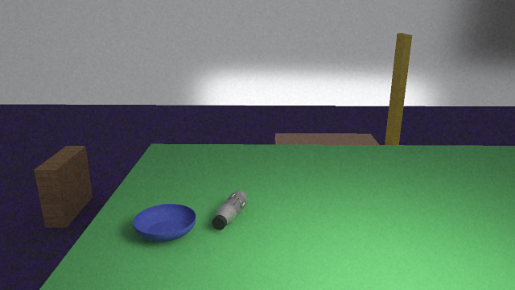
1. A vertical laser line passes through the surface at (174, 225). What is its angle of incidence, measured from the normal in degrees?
1 degree
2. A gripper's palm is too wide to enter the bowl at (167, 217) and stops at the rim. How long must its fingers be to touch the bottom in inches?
1.2 inches
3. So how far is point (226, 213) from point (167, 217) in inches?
5.6 inches
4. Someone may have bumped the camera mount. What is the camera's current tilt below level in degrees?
19 degrees
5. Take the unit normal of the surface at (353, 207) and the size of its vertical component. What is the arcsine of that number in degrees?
90 degrees
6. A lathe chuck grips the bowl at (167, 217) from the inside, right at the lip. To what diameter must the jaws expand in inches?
5.1 inches
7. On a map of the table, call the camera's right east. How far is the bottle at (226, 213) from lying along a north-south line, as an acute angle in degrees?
18 degrees
